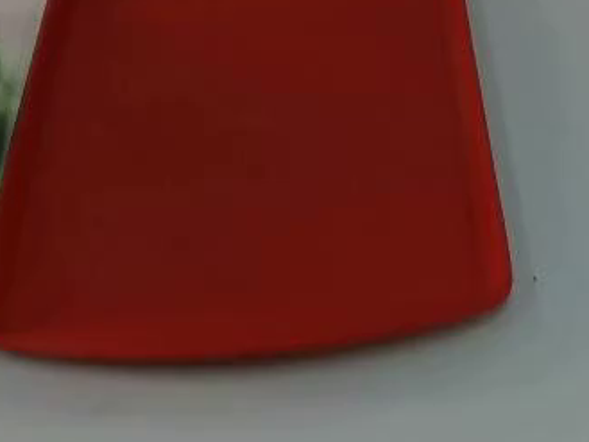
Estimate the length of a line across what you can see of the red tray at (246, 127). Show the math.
Actual span ≈ 25.5 cm
Edges: (10, 146), (483, 111)
Apparent span = sqrt((483 - 10)^2 + (146 - 111)^2) = 474 px
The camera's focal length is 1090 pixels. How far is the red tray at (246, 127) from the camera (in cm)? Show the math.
Distance from the camera = focal length * actual span / apparent span = 1090 * 25.5 / 474 = 58.6 cm
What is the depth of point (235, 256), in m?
0.541
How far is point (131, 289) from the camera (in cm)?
53.0
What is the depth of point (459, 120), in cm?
60.4
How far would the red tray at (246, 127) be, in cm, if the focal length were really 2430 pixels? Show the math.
Distance from the camera = focal length * actual span / apparent span = 2430 * 25.5 / 474 = 130.7 cm
